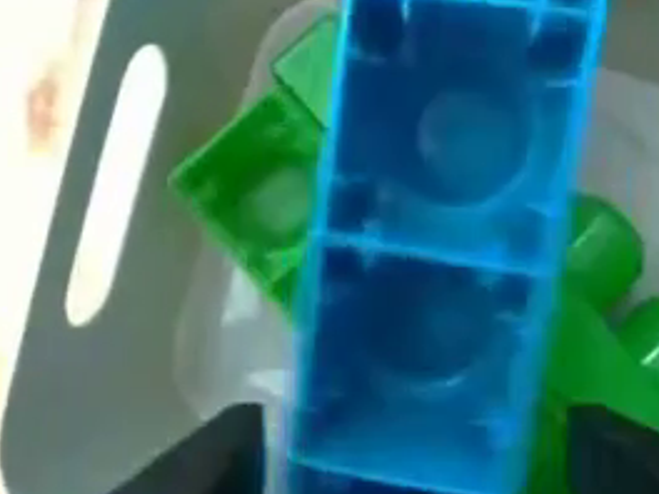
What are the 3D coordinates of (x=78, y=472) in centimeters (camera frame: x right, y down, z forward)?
(-5.2, 4.6, 16.3)

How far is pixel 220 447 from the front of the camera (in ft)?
0.28

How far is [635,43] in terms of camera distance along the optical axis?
0.595ft

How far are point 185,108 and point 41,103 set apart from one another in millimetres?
66

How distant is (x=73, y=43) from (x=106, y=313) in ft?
0.29

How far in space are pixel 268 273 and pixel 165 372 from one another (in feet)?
0.17

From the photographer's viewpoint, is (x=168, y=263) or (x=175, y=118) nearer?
(x=175, y=118)

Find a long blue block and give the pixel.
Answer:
(458,245)

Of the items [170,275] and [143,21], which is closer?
[143,21]

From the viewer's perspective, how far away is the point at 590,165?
0.20 metres

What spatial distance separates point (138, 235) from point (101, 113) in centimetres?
4.0

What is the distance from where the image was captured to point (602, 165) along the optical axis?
0.20 metres

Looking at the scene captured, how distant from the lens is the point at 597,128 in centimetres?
20.0

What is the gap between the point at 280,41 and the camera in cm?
20.9

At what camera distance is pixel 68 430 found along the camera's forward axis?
0.16 m

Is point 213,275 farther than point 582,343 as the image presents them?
Yes

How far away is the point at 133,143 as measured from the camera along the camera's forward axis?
0.720ft

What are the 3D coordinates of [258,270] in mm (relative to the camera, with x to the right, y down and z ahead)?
(-15, 5, 176)
